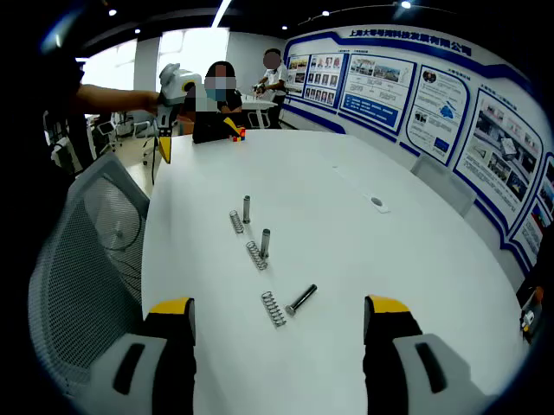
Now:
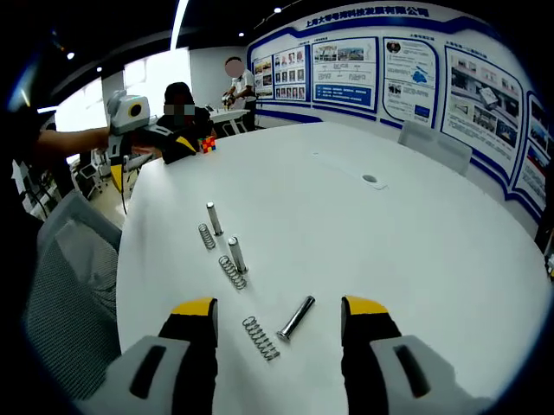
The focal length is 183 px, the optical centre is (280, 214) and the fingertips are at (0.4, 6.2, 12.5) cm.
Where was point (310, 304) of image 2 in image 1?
[313, 290]
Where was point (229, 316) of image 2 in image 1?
[251, 288]
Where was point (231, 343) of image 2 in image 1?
[250, 310]
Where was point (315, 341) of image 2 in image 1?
[313, 318]
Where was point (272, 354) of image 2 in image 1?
[280, 322]
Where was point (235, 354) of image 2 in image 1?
[252, 319]
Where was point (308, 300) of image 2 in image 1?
[312, 287]
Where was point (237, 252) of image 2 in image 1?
[266, 241]
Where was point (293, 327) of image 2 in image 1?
[299, 304]
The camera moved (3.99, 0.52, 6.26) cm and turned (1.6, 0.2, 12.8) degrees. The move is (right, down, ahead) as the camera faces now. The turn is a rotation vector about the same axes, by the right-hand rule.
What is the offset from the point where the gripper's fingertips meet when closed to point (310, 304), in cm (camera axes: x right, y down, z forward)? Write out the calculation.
Same point in image 1: (313, 290)
Lens distortion: too large to triangulate
Estimated depth ≈ 18.2 cm
Right of the camera ≈ 3.3 cm
Down from the camera ≈ 9.9 cm
From the fingertips = (right, down, depth) − fingertips = (3.3, 9.9, 18.2) − (0.4, 6.2, 12.5) = (2.9, 3.7, 5.7) cm
Between the fingers? no
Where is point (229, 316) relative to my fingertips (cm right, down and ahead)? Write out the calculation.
Same point in image 1: (251, 288)
Lens distortion: too large to triangulate
Estimated depth ≈ 17.9 cm
Right of the camera ≈ -5.7 cm
Down from the camera ≈ 11.5 cm
From the fingertips = (right, down, depth) − fingertips = (-5.7, 11.5, 17.9) − (0.4, 6.2, 12.5) = (-6.1, 5.3, 5.4) cm
Between the fingers? no
